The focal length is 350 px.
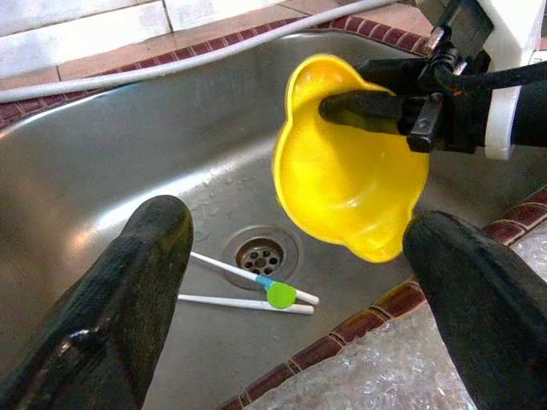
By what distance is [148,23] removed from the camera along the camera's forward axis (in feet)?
1.274

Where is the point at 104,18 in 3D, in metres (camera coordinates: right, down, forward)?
(-0.183, -0.198, 0.365)

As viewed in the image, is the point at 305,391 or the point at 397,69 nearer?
the point at 305,391

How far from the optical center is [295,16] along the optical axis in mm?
406

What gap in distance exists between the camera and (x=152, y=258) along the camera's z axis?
0.239ft

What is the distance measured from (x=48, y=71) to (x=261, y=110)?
0.230 meters

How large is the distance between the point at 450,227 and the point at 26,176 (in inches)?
13.66

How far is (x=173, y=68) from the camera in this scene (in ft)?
1.118

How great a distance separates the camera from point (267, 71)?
1.303 feet

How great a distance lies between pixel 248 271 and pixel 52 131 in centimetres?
22.4

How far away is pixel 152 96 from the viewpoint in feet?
1.141

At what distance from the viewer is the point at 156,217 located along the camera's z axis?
0.088 metres

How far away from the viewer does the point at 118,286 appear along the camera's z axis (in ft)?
0.205

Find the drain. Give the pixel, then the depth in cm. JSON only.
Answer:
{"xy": [259, 255], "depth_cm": 36.2}

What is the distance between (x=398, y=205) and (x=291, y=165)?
0.079 metres

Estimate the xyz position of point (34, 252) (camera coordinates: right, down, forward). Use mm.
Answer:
(-212, 43, 300)

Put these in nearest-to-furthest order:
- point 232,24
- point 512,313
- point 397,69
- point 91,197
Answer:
point 512,313 < point 397,69 < point 91,197 < point 232,24

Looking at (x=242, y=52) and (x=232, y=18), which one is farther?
(x=232, y=18)
